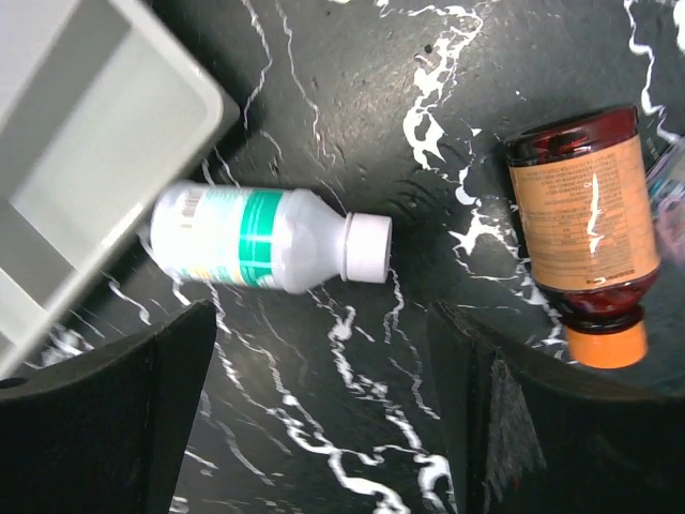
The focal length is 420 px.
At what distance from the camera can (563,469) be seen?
63 millimetres

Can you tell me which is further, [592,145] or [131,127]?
[131,127]

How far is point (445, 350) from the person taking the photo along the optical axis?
0.122 m

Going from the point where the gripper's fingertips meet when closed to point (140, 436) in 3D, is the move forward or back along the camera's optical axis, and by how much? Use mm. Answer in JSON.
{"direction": "back", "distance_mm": 60}

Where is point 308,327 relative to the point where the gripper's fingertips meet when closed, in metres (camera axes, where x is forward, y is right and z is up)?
(0.078, -0.010, -0.019)

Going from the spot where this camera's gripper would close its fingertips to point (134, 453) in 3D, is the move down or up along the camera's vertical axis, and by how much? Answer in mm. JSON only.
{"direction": "down", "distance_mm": 23}

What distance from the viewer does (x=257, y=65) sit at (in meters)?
0.191

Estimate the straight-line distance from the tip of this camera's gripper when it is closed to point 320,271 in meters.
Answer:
0.030

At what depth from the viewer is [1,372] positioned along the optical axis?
231mm

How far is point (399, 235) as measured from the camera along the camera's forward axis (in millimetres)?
203

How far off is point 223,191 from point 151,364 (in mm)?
102

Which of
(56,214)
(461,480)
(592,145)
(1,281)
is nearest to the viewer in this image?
(461,480)

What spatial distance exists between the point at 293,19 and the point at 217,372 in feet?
0.622

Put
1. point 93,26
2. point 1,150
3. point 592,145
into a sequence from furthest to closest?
point 1,150 > point 93,26 > point 592,145

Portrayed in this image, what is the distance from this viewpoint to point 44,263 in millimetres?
230

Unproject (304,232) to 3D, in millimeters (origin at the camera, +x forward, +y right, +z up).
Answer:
(168, -15, 11)

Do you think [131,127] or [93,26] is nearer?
[93,26]

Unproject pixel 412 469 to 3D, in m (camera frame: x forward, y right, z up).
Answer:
(0.243, 0.040, -0.121)

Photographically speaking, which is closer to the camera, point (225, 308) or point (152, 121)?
point (152, 121)

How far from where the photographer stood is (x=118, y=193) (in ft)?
0.727

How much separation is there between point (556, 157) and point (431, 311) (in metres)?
0.067

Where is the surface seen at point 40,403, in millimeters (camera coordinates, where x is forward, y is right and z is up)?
(60, -44, -21)

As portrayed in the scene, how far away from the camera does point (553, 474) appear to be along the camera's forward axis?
2.58 inches

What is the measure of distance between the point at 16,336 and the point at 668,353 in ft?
1.208

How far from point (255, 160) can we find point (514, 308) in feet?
0.476

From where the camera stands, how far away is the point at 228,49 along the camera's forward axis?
19.1 centimetres

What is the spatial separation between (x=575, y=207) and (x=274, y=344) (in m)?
0.162
